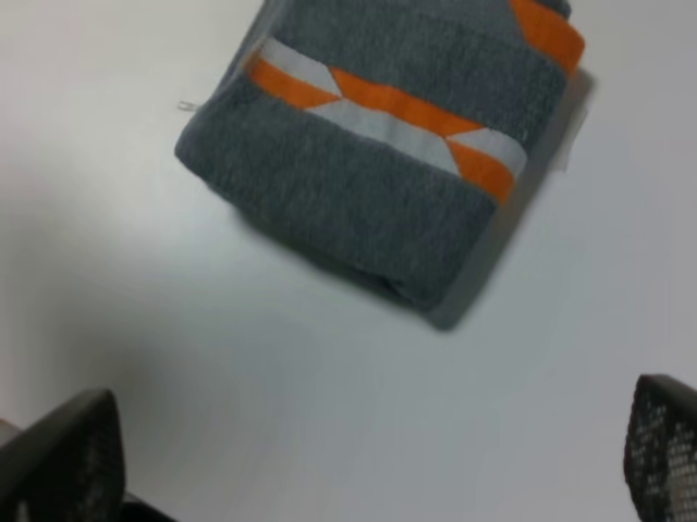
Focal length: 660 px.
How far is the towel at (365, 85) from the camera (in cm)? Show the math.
Actual size ≈ 17.3 cm
Edges: (253, 24), (522, 171)
Apparent size = sqrt((522 - 253)^2 + (171 - 24)^2) = 307 px
Depth = focal length * actual size / apparent size = 660 * 17.3 / 307 = 37.2 cm
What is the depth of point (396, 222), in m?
0.335
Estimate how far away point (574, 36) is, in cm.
34.8
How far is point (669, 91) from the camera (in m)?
0.369
